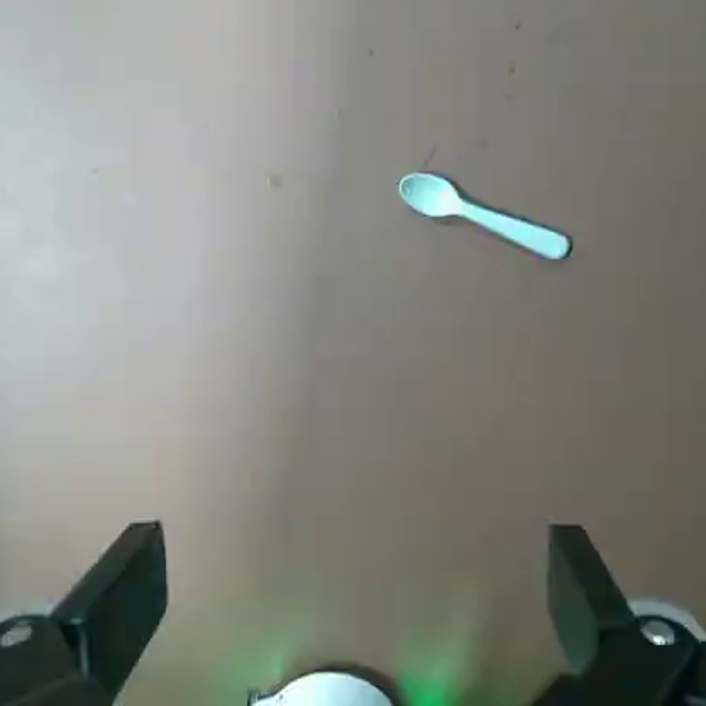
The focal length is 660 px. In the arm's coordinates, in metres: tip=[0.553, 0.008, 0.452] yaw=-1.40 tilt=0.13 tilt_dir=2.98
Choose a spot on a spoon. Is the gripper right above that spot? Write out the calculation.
Spoon: pixel (427, 193)
Where the gripper would land: (411, 246)
Error right in the picture ≈ 0.015 m
Error up in the picture ≈ 0.047 m
Picture right, in the arm's axes = (cos(yaw), sin(yaw)) = (cos(-1.40), sin(-1.40)) = (0.170, -0.985)
Picture up, in the arm's axes = (-sin(yaw), cos(yaw)) = (0.985, 0.170)
Move = error right * picture right + error up * picture up = 0.015 * (0.170, -0.985) + 0.047 * (0.985, 0.170) = (0.049, -0.007) m
New position = tip + move = (0.553, 0.008) + (0.049, -0.007) = (0.602, 0.001) m
Length of the move = sqrt(0.049^2 + (-0.007)^2) = 0.049 m
Lined up (within 0.02 m)? 0.049 >= 0.02, so no
